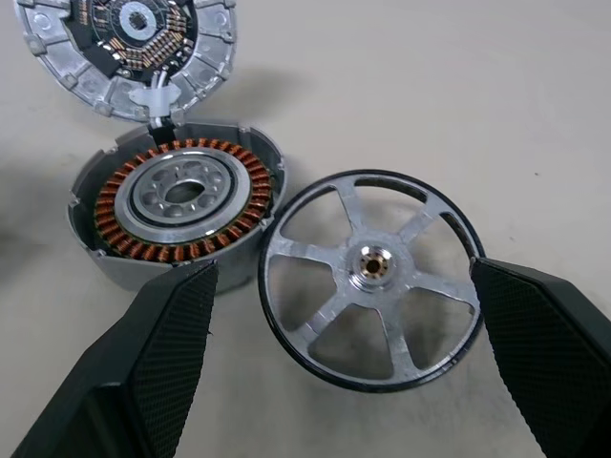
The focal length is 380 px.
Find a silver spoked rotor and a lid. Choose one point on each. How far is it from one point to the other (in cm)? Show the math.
Silver spoked rotor: at (374, 269), depth ≈ 13.9 cm
Lid: at (140, 59), depth ≈ 18.2 cm
Difference in the image plane ≈ 14.5 cm
Depth difference = 18.2 − 13.9 = 4.3 cm
Total distance = √(difference in the image plane² + depth difference²) = √(14.5² + 4.3²) = 15.1 cm
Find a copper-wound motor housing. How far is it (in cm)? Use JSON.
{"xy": [132, 260], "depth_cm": 14.1}
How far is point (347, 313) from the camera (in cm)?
15.2
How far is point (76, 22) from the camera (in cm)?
16.6
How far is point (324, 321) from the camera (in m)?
0.131
